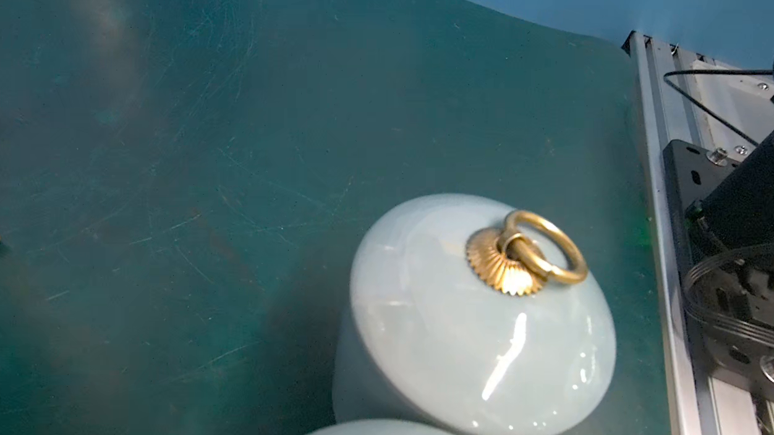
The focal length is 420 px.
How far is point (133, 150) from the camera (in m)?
0.21
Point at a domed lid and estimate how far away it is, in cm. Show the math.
Location: (499, 361)
Endpoints: (370, 229), (590, 411)
Size in pixels = √((590 − 370)² + (411 − 229)²) = 286 px
Physical size ≈ 7.0 cm
Distance = focal length × physical size / size in pixels = 420 × 7.0 / 286 = 10.3 cm
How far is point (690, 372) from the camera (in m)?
0.20
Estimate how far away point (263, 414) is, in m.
0.16
